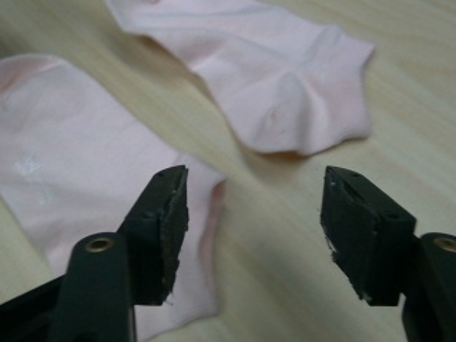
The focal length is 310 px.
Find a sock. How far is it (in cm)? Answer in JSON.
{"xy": [70, 157], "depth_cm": 16.4}
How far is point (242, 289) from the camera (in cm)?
13.6
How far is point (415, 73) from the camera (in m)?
0.169
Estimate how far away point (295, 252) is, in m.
0.140
